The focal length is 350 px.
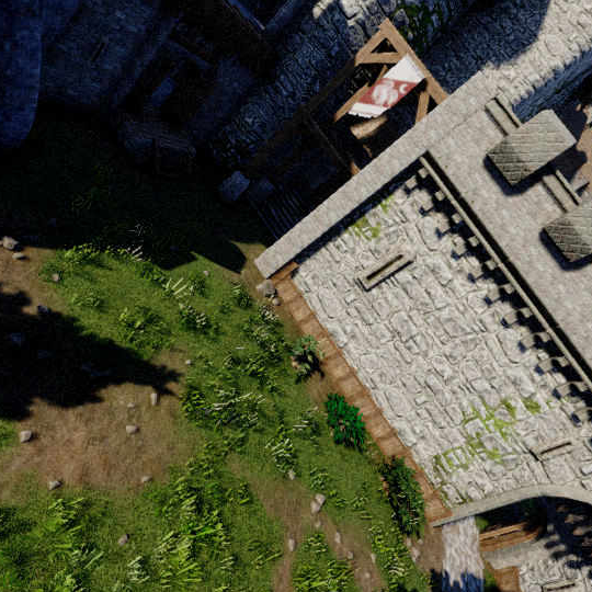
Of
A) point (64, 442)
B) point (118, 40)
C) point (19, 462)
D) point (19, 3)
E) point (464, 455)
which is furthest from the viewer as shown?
point (464, 455)

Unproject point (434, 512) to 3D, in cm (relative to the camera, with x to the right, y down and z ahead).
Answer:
(585, 902, 1490)

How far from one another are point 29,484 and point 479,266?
13282mm

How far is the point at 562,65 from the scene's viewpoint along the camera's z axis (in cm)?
1470

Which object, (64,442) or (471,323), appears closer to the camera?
(64,442)

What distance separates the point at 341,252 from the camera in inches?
566

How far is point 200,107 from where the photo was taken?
14411 mm

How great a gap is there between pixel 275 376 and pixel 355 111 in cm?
1052

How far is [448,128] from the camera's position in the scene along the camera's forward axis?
11.4m

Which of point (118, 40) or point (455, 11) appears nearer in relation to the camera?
point (118, 40)

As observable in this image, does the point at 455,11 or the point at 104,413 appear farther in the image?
the point at 455,11

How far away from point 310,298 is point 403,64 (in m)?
9.69

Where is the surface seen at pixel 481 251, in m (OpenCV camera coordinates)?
(6.68, -1.61, 12.22)

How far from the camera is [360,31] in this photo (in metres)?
14.6

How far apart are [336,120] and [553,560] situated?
2243 cm

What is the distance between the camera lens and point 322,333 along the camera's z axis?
49.9 ft

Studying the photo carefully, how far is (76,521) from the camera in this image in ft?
21.5

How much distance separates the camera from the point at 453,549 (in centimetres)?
1536

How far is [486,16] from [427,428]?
18.7 meters

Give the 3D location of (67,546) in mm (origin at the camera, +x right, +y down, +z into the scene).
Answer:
(-3668, 4023, 6033)

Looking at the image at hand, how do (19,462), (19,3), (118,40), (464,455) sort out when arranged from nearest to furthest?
(19,462)
(19,3)
(118,40)
(464,455)

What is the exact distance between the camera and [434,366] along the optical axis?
45.2 ft

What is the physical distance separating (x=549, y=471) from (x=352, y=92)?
58.8 ft
